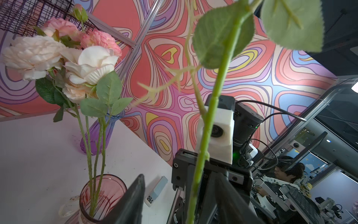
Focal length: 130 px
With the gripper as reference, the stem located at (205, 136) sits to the right.
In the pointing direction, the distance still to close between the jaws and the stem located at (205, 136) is 1 centimetre.
